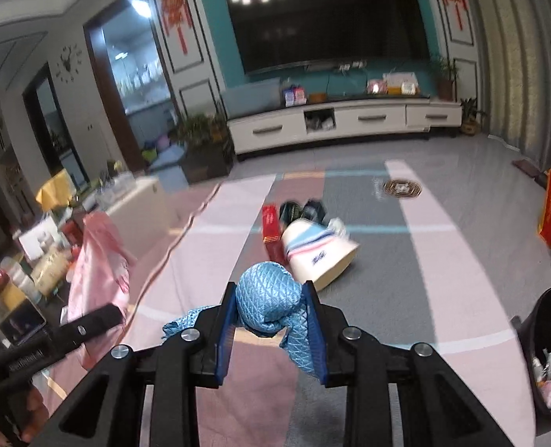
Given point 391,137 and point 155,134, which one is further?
point 155,134

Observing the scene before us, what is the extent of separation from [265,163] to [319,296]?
5.507 feet

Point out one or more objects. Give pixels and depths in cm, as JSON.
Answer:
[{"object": "tipped paper cup", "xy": [319, 251], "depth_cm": 30.3}, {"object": "white TV stand", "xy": [338, 124], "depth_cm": 174.5}, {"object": "red box", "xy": [272, 229], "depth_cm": 34.1}, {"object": "balled-up blue quilted cloth", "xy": [270, 302], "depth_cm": 10.4}]

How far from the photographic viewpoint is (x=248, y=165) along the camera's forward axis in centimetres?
191.9

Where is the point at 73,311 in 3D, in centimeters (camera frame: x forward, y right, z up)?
(13.9, -16.9, -7.3)

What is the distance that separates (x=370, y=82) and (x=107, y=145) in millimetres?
2895

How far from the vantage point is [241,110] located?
183.9 centimetres

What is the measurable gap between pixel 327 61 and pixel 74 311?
2.169 meters

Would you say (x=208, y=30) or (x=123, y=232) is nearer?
(x=123, y=232)

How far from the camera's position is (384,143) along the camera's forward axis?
1.765 metres

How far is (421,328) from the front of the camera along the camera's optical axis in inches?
8.67

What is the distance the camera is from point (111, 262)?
0.549 ft

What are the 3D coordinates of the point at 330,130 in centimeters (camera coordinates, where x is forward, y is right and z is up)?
(179.0, 43.4, 73.5)

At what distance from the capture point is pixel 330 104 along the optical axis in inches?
65.62

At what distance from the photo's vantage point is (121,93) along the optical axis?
121.68 inches

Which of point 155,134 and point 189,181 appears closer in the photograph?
point 189,181

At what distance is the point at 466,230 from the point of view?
836 millimetres

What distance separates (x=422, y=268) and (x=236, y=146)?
185.7 centimetres
